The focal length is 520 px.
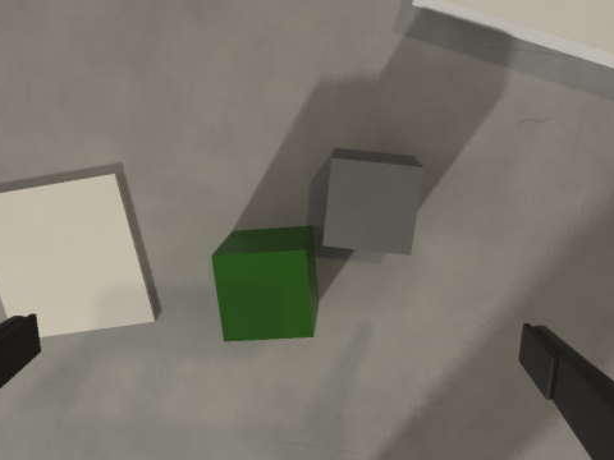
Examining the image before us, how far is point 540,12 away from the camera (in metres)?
0.178

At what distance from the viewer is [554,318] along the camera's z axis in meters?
0.233

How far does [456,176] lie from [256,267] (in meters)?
0.093

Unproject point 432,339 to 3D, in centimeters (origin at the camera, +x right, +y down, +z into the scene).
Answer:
(5.9, 5.1, 24.1)

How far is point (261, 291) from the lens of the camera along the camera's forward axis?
0.664 ft

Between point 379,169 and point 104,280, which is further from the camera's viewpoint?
point 104,280

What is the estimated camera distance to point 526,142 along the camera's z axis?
8.44 inches

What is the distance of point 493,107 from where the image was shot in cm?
21.2

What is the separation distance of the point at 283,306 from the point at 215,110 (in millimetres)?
88

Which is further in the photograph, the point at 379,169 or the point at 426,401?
the point at 426,401

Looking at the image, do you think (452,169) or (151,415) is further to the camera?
(151,415)

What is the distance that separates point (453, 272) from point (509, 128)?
6.6 cm

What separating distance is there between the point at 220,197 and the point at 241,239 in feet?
0.081

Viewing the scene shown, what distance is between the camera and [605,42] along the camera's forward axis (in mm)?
179

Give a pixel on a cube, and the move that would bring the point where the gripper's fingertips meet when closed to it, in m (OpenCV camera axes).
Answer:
[372,201], offset (0.031, -0.035, 0.073)

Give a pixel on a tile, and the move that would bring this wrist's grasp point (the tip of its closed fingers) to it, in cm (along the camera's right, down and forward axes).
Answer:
(65,254), offset (-10.4, -1.3, 12.3)

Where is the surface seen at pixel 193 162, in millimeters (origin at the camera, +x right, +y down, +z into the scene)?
(-49, -29, 228)

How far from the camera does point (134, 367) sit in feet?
0.845

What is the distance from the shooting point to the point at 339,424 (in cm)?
25.7
